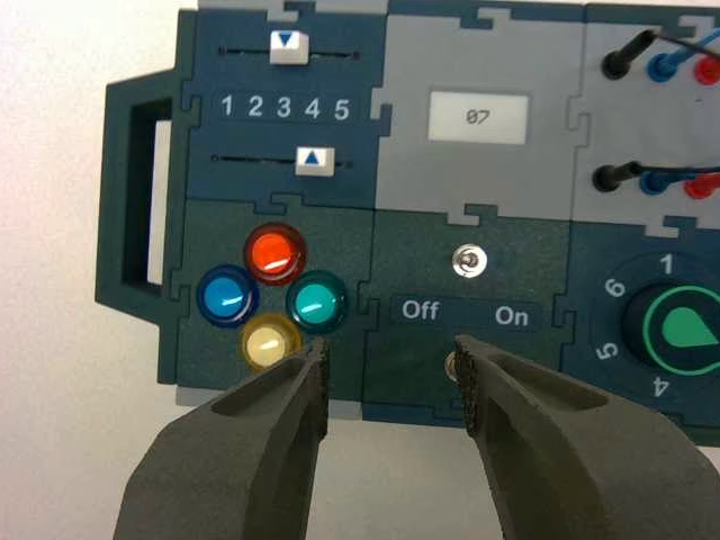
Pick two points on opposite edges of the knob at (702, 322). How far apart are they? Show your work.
Real size ≈ 3.9 cm
Opposite edges: (702, 287), (702, 374)
Size in pixels = 374 − 287 = 87 px
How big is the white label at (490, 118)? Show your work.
Real size ≈ 4.7 cm
Opposite edges: (430, 115), (526, 120)
Size in pixels = √((526 − 430)² + (120 − 115)²) = 96 px
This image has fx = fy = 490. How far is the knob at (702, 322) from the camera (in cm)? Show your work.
Depth = focal length × real size / size in pixels = 490 × 3.9 / 87 = 22.0 cm
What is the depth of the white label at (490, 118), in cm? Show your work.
Depth = focal length × real size / size in pixels = 490 × 4.7 / 96 = 24.0 cm
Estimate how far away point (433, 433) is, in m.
0.34
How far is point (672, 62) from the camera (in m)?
0.22
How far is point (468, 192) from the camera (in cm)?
23.8
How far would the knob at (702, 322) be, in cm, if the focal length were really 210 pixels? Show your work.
Depth = focal length × real size / size in pixels = 210 × 3.9 / 87 = 9.4 cm
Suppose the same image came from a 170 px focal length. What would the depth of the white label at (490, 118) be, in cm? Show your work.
Depth = focal length × real size / size in pixels = 170 × 4.7 / 96 = 8.3 cm
